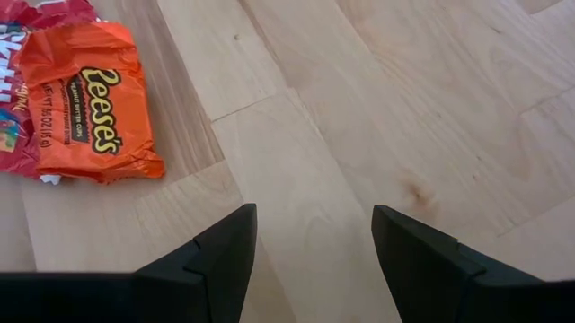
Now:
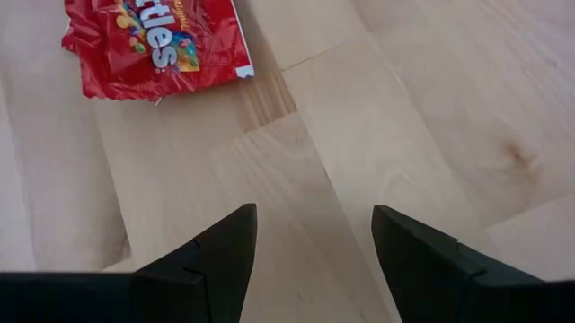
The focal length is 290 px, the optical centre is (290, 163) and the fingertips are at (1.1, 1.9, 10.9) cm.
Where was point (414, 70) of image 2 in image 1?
[330, 121]
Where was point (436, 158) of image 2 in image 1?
[350, 200]
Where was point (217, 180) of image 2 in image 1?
[144, 229]
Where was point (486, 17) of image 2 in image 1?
[387, 76]
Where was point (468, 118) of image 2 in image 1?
[376, 164]
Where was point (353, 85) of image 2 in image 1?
[277, 135]
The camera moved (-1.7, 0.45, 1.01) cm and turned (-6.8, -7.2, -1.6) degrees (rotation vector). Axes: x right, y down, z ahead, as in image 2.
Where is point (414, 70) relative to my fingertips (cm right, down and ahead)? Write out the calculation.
Match in image 1: (330, 121)
Lens distortion: small
With the camera's turn undone = (330, 121) rotated by (6.8, 7.2, 1.6) degrees = (371, 85)
Disparity in x = 371 − 414 = -43 px
Pixels from centre = 371 − 290 = 81 px
Depth = (focal length × move right − pixels from centre × move ahead) / disparity = (290 × (-1.7) − 81 × 1.01) / (-43) = (-493 − 81.81) / (-43) = -574.81 / (-43) = 13.4 cm
Right of the camera = (x − centre x) × depth / focal length = (414 − 290) × 13.4 / 290 = 5.7 cm
Down from the camera = (y − centre y) × depth / focal length = (70 − 163) × 13.4 / 290 = -4.3 cm
Offset = (right, down, depth) − fingertips = (5.7, -4.3, 13.4) − (1.1, 1.9, 10.9) = (4.6, -6.2, 2.5) cm
Between the fingers? no
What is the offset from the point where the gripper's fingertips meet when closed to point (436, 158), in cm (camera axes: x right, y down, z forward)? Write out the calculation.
Match in image 1: (350, 200)
Lens distortion: small
With the camera's turn undone = (350, 200) rotated by (6.8, 7.2, 1.6) degrees = (388, 168)
Disparity in x = 388 − 436 = -48 px
Pixels from centre = 388 − 290 = 98 px
Depth = (focal length × move right − pixels from centre × move ahead) / disparity = (290 × (-1.7) − 98 × 1.01) / (-48) = (-493 − 98.98) / (-48) = -591.98 / (-48) = 12.3 cm
Right of the camera = (x − centre x) × depth / focal length = (436 − 290) × 12.3 / 290 = 6.2 cm
Down from the camera = (y − centre y) × depth / focal length = (158 − 163) × 12.3 / 290 = -0.2 cm
Offset = (right, down, depth) − fingertips = (6.2, -0.2, 12.3) − (1.1, 1.9, 10.9) = (5.1, -2.1, 1.4) cm
Between the fingers? no
